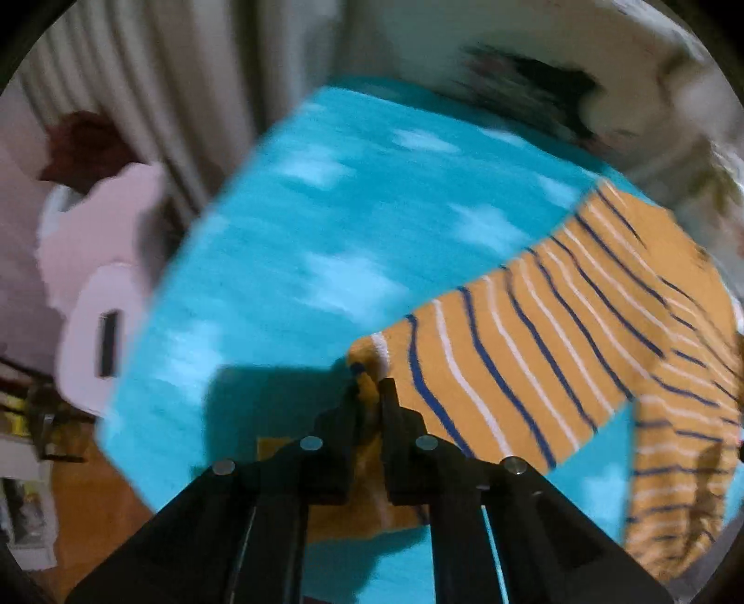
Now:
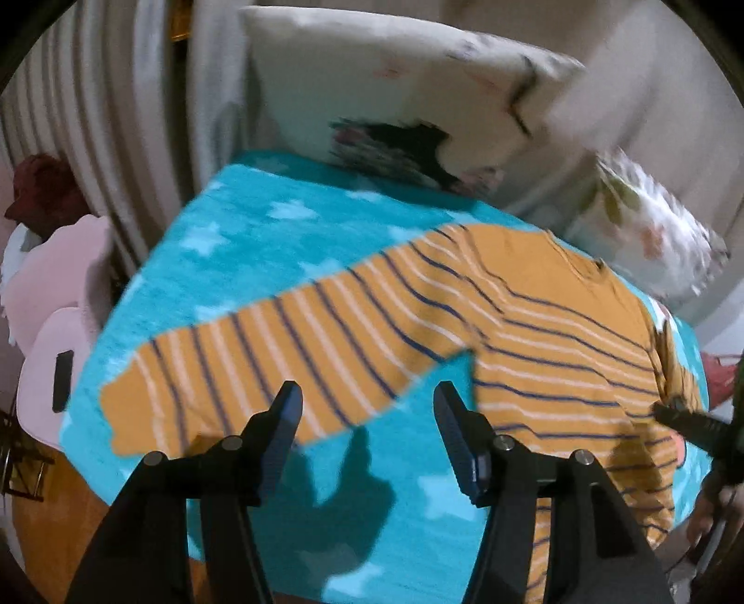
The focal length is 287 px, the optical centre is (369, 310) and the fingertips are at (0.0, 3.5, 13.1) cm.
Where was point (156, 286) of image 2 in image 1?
[243, 228]
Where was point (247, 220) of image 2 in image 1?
[369, 146]
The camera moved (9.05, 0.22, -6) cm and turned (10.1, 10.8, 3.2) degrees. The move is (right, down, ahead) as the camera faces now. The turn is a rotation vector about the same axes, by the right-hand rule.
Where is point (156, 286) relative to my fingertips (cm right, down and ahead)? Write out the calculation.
In image 1: (243, 228)
Lens distortion: too large to triangulate
Depth by eye ≈ 23.6 cm
Right of the camera ≈ -22.1 cm
Down from the camera ≈ -2.5 cm
From the fingertips = (right, down, depth) − fingertips = (-22.1, -2.5, 23.6) − (0.0, 3.5, 13.1) = (-22.1, -6.0, 10.5) cm
Would the fingertips close on that exact spot? no
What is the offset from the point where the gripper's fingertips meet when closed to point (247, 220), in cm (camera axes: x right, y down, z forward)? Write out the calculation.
In image 1: (369, 146)
Lens distortion: too large to triangulate
Depth by eye ≈ 30.2 cm
Right of the camera ≈ -14.2 cm
Down from the camera ≈ -10.5 cm
From the fingertips = (right, down, depth) − fingertips = (-14.2, -10.5, 30.2) − (0.0, 3.5, 13.1) = (-14.2, -14.0, 17.1) cm
Would the fingertips close on that exact spot? no
